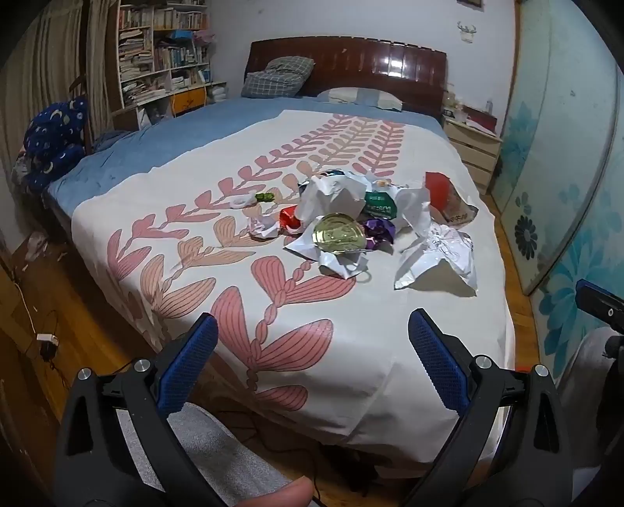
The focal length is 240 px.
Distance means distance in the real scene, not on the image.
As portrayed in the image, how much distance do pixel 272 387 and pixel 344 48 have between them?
2.251m

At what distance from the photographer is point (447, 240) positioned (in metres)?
0.236

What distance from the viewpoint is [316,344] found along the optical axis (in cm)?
17.2

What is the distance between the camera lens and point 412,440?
149mm

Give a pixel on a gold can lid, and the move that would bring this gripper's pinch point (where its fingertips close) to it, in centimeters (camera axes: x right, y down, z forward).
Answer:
[338, 233], offset (2.9, -5.2, 11.9)

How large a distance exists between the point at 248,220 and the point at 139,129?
184.4 centimetres

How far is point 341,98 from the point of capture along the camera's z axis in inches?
59.03

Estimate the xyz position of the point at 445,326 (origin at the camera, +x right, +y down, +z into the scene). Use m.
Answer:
(0.126, 0.072, 0.192)

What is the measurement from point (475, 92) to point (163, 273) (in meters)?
2.319

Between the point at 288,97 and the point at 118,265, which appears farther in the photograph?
the point at 288,97

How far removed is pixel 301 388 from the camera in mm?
180

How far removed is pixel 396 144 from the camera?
735mm

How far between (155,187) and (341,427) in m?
0.561

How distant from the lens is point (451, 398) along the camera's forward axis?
0.200 feet

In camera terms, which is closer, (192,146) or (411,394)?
(411,394)

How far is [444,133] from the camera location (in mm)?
1127

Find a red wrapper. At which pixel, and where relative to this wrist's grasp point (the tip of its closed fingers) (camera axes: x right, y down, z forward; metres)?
(291, 218), offset (-0.026, -0.075, 0.182)

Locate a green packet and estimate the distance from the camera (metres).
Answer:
[380,205], 0.275 metres

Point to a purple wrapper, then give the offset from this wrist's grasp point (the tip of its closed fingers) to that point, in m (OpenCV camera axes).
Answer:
(378,230), offset (0.075, -0.056, 0.129)

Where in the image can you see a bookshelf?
(164,59)

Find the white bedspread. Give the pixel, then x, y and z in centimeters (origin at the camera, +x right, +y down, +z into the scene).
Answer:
(218, 183), at (-19.6, -14.0, 46.9)

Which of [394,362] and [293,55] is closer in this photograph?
[394,362]

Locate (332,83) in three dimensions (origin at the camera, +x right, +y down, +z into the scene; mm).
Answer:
(172, -1385, 1642)
